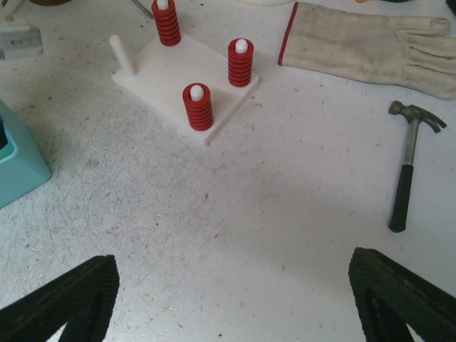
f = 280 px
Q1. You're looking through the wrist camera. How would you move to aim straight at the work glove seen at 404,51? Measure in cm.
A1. 23.3 cm right and 4.8 cm up, roughly.

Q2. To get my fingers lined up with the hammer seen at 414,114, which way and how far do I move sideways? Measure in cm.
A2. 23.1 cm right, approximately.

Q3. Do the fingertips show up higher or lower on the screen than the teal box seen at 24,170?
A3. The fingertips are lower in the camera image.

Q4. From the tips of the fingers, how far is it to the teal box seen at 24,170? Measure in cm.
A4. Something like 28.1 cm.

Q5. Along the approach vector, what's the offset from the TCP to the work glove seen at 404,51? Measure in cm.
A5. About 33.5 cm, forward only.

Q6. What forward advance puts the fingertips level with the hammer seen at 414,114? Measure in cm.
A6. The hammer seen at 414,114 is 27.3 cm ahead.

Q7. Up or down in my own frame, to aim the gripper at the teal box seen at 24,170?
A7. Move the gripper down.

